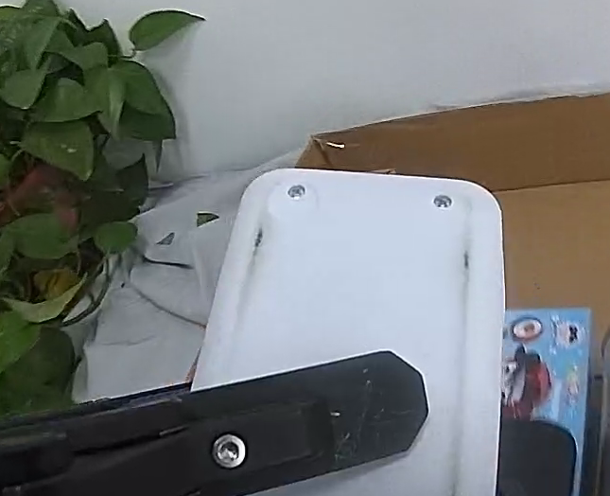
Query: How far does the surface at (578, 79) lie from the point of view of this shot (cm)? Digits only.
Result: 48.0
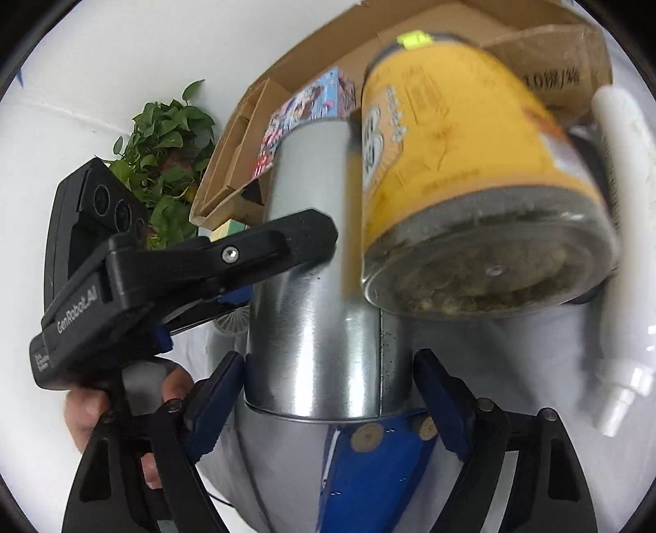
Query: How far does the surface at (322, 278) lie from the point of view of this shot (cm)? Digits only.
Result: 9.9
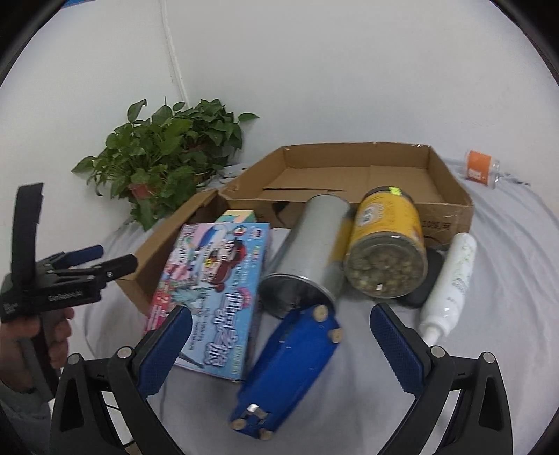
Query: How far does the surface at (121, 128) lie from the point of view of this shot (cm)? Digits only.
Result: 46.2
